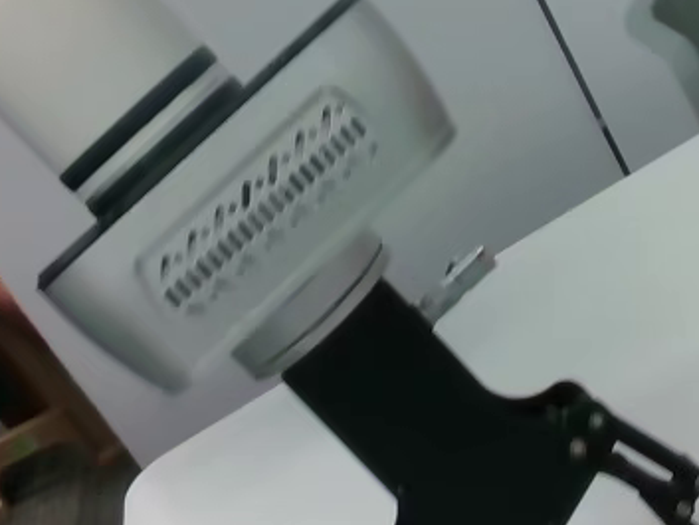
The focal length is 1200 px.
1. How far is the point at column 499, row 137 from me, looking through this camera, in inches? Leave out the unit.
30.0
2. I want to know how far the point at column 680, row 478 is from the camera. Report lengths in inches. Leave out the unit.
16.8
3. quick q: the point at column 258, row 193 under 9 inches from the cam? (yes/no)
no
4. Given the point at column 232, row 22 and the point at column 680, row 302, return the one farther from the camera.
point at column 232, row 22
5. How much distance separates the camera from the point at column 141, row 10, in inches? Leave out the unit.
13.9
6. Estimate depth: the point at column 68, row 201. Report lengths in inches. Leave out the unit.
29.3
